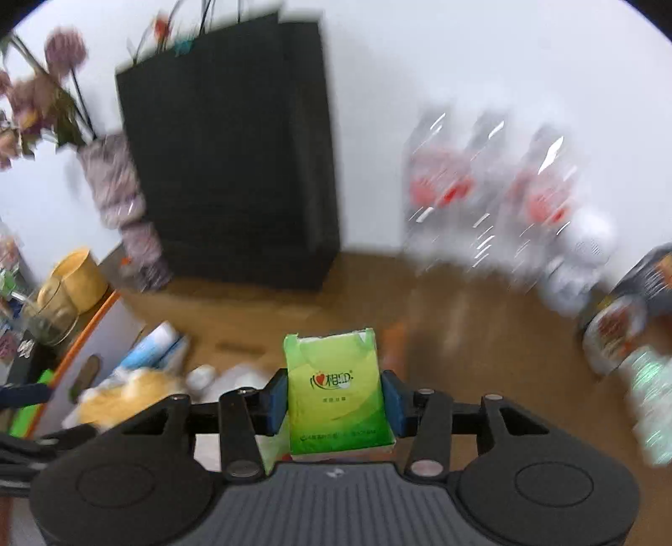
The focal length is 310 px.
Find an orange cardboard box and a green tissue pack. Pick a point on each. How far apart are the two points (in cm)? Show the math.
Orange cardboard box: pixel (90, 332), depth ≈ 27.1 cm
Green tissue pack: pixel (338, 395), depth ≈ 11.8 cm
Difference across the image ≈ 27.9 cm
Depth difference = 27.1 − 11.8 = 15.3 cm
Total distance = √(difference across the image² + depth difference²) = √(27.9² + 15.3²) = 31.8 cm
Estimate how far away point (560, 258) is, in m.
0.33
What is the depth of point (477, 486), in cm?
4.7
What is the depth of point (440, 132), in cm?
28.4
